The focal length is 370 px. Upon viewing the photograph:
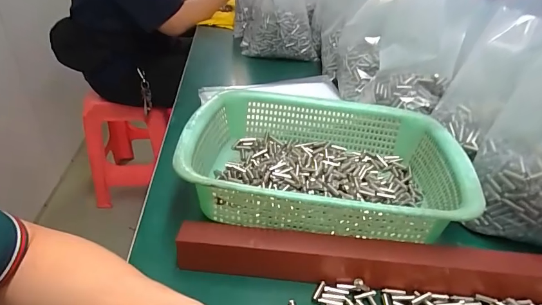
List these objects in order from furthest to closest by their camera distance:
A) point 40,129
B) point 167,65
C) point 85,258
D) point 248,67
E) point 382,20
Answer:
point 40,129
point 167,65
point 248,67
point 382,20
point 85,258

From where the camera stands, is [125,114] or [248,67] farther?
[125,114]

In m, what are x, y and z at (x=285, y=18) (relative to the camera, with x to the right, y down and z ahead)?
(0.032, -0.295, 0.803)

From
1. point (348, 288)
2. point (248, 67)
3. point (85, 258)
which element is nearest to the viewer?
point (85, 258)

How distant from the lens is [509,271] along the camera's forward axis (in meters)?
0.314

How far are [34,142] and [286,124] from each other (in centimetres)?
125.8

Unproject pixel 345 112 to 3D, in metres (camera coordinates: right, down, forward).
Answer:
(0.103, -0.055, 0.500)

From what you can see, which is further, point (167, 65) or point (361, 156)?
point (167, 65)

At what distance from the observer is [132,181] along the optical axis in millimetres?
1456

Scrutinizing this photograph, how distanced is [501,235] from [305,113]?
268 millimetres

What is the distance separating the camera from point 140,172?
1451 millimetres

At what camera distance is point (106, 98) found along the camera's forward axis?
4.257ft

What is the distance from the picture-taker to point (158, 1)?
109.9 cm

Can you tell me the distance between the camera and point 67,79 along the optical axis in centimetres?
123.6

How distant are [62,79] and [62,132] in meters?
0.230

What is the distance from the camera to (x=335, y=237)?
33.3 cm

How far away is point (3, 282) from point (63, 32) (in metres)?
1.072

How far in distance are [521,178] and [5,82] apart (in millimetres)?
1464

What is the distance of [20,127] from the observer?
134.2cm

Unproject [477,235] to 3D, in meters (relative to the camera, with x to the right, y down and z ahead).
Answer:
(0.223, 0.089, 0.393)

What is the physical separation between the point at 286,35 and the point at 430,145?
47.3cm

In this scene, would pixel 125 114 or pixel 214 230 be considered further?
pixel 125 114

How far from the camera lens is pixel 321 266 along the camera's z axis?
12.76 inches
